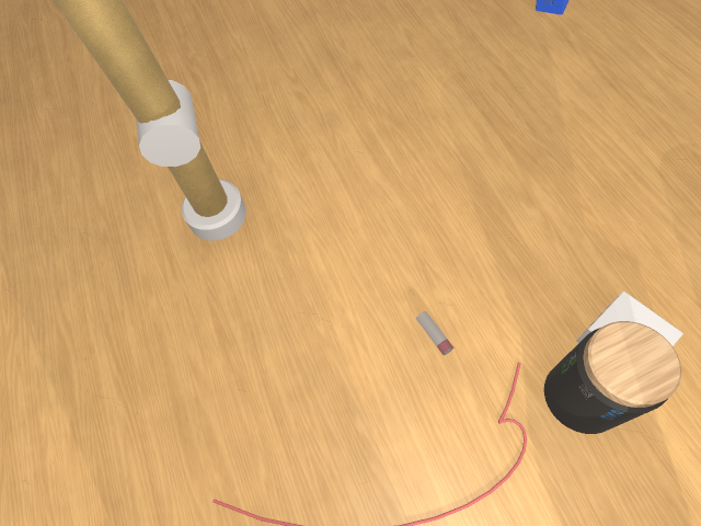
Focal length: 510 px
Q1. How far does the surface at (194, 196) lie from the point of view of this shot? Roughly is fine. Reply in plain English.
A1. I'd say 58 cm.

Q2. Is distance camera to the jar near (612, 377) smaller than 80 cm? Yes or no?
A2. Yes

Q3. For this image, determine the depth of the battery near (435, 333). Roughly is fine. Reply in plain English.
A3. 55 cm or so.

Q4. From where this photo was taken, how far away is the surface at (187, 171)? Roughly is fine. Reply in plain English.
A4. Roughly 54 cm from the viewpoint.

